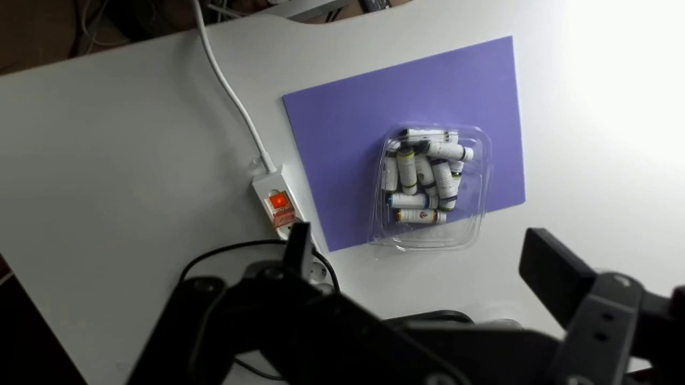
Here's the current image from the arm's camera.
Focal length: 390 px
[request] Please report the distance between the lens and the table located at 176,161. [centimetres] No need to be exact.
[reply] 56
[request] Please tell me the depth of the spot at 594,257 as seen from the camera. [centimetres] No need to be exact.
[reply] 70
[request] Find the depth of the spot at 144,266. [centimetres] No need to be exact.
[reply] 62
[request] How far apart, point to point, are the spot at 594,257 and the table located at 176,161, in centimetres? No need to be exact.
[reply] 71
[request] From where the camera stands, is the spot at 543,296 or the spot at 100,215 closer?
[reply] spot at 543,296
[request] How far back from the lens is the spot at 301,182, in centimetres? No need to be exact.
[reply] 59
